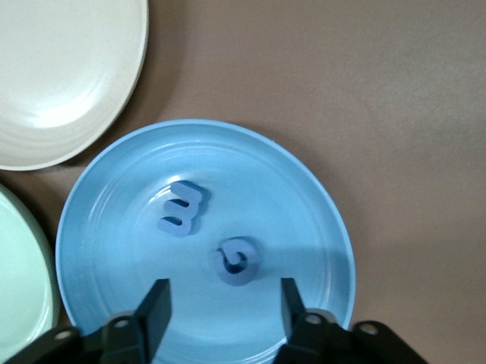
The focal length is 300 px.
**Question:** If the goal is clearance from the pale green round plate near 29,297, is the correct sideways move for the gripper right or left?
**Answer:** right

**Question:** State whether the pale green round plate near 29,297 lies to the right or left of the blue plate near 266,199 as seen in the image.
**Answer:** left

**Question:** The blue plate near 266,199 won't move. To reach it, does the pale green round plate near 29,297 go up or down in the image?
**Answer:** up

